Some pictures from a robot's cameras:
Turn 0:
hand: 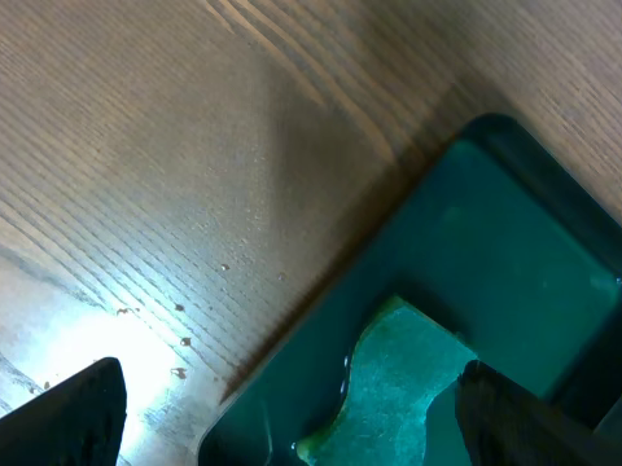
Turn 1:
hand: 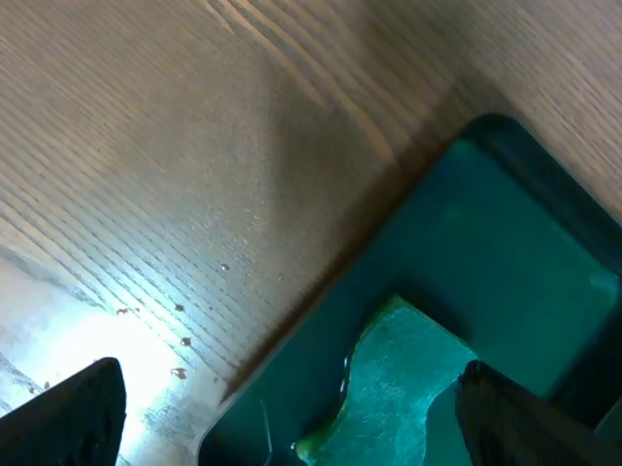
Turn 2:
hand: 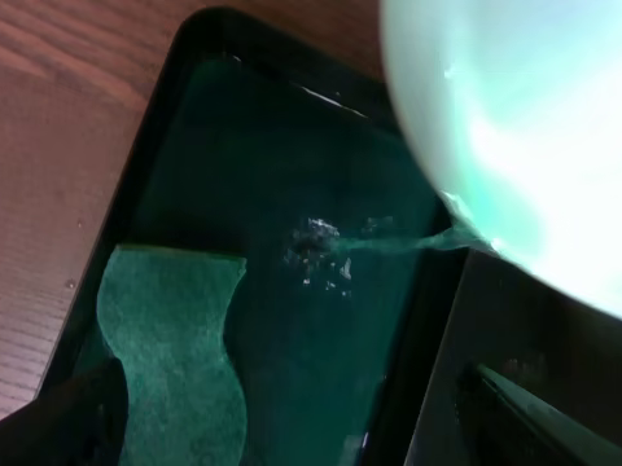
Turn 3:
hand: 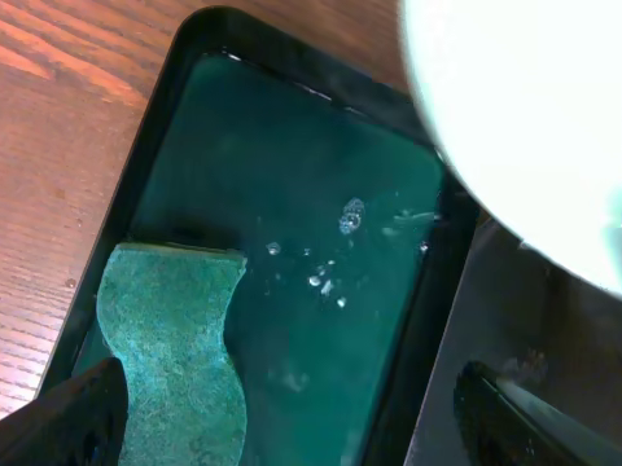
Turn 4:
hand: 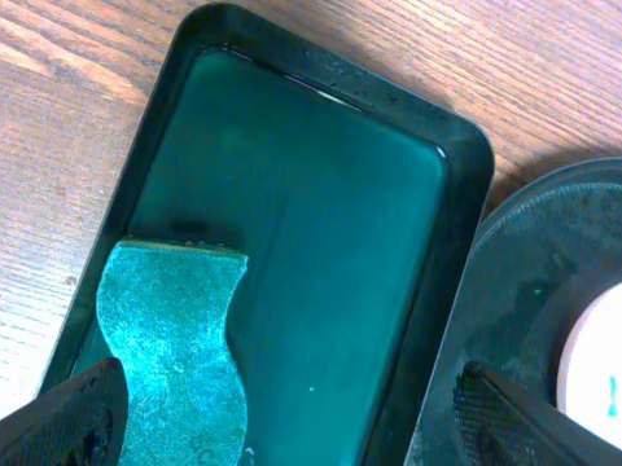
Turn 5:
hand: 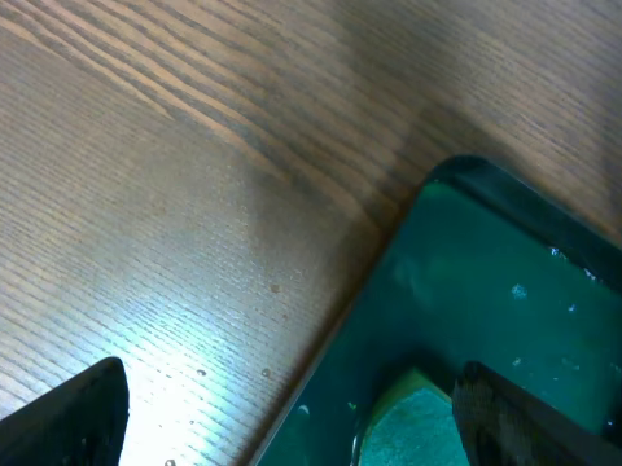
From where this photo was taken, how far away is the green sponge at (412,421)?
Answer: 21.9 centimetres.
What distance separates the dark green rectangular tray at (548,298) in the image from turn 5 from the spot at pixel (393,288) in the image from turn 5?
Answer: 9.7 centimetres.
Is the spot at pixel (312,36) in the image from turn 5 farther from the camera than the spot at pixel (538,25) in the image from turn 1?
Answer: No.
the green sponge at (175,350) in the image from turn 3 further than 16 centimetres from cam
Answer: Yes.
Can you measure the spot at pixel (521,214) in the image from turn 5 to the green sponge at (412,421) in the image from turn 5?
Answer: 13.6 centimetres.
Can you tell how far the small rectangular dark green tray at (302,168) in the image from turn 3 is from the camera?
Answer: 25.5 centimetres.
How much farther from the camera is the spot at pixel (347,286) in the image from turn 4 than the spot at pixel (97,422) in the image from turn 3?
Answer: 18.1 centimetres.
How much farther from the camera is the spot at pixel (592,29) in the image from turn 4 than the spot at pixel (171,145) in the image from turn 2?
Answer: 9.6 centimetres.
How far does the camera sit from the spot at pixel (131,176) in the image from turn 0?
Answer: 25.1 centimetres.
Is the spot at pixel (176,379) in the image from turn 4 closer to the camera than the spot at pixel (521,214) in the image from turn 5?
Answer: Yes.
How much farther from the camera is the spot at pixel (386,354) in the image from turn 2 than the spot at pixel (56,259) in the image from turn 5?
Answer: 4.2 centimetres.
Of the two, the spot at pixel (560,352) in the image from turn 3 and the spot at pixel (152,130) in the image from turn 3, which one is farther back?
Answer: The spot at pixel (560,352) in the image from turn 3.
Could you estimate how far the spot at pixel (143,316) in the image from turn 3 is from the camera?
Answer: 19.9 centimetres.
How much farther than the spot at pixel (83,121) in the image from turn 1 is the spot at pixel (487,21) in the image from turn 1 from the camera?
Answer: 4.0 centimetres.
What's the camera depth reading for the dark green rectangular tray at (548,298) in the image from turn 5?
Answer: 26.0 centimetres.
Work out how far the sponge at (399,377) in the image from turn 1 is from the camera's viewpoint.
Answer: 25.5 centimetres.
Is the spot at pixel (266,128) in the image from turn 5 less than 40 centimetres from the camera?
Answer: Yes.
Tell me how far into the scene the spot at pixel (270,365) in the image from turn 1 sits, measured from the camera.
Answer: 26.6 centimetres.
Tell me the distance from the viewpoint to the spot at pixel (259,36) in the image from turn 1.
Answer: 26.1 centimetres.
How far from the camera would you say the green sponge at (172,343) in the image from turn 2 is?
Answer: 20.9 centimetres.
